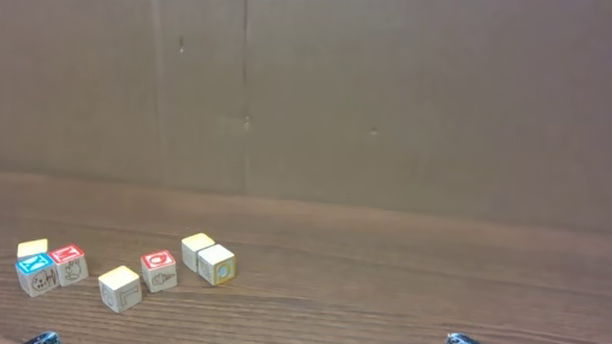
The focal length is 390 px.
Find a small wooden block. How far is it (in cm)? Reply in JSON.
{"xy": [118, 283], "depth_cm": 37.9}
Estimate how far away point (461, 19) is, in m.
0.488
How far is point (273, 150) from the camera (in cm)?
61.8
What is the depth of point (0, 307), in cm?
39.1
